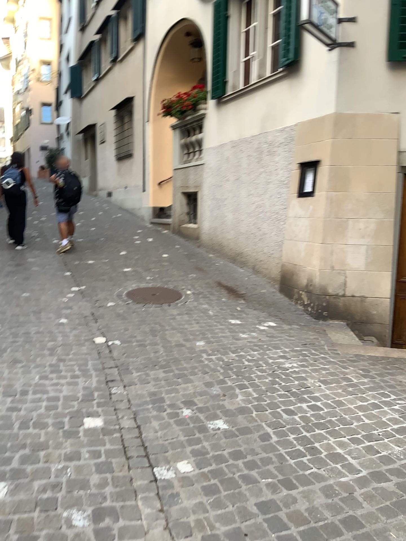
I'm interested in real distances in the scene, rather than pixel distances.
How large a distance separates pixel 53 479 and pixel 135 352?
1.71 m

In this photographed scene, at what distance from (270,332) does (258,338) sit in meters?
0.29

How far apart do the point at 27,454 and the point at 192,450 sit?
0.84m

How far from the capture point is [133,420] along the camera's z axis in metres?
2.72

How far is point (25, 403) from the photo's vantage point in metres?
2.82

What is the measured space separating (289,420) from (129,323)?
2.21 m

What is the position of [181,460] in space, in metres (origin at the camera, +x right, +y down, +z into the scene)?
(-0.11, 1.02, 2.34)

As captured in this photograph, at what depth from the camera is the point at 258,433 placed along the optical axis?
2605 millimetres

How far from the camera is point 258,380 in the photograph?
3.35m

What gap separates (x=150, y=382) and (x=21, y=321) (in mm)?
1809

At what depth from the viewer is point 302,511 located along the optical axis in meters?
1.98

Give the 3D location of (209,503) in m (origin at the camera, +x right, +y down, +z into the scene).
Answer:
(0.03, 1.07, 2.03)

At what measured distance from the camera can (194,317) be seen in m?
4.84

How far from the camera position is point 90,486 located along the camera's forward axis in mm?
2100

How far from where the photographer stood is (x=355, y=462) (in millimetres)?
2322

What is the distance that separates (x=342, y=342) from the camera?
4.36 m

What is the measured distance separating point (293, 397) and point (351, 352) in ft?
3.92

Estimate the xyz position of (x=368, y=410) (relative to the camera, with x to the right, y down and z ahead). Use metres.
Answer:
(1.06, 0.93, 2.89)
